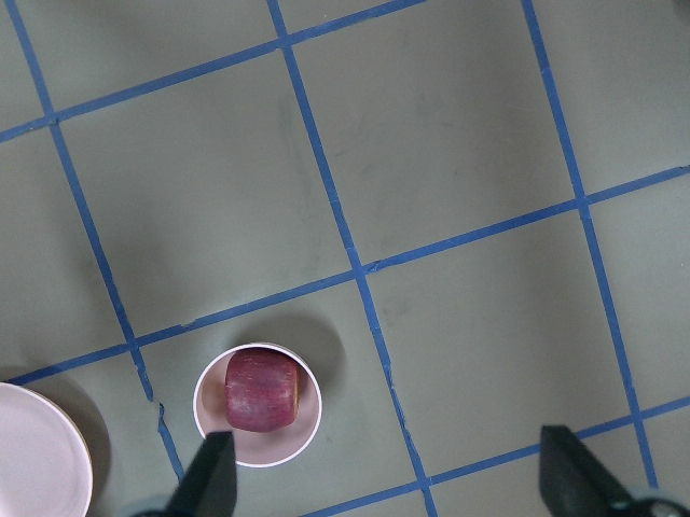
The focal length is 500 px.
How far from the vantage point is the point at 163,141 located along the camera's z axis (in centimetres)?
49.7

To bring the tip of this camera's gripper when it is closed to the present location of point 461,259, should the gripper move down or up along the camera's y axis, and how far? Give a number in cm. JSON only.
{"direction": "up", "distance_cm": 5.9}

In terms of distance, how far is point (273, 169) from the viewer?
50.0 cm

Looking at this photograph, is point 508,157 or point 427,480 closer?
point 508,157

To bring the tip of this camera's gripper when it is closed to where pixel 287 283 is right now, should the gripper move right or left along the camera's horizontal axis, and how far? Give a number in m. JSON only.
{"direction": "left", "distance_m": 0.073}

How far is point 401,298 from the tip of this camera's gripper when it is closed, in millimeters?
355

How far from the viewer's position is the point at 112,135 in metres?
0.496

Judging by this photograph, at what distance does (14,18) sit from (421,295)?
0.486m

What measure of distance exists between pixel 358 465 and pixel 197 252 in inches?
11.02

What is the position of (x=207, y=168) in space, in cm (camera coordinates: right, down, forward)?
(-13.9, -9.2, 50.0)

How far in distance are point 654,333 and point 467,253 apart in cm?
21.3

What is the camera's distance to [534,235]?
0.506 meters

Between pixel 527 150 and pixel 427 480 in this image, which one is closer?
pixel 527 150

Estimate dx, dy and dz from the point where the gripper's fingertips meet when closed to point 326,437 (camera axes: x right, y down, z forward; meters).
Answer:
(-0.034, 0.130, 0.368)

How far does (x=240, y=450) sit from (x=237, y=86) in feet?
1.168

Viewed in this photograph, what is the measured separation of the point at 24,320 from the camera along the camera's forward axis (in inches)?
20.23

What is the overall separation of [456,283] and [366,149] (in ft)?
0.538

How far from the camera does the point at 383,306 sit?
1.685 feet

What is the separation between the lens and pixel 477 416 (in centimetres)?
52.4

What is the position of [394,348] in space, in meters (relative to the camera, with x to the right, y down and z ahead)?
(0.049, 0.091, 0.518)

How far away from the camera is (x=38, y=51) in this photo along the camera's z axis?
48.9cm

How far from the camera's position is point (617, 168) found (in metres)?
0.500

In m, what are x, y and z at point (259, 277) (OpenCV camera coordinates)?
(-0.089, 0.017, 0.511)

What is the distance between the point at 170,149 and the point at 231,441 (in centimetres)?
41.6
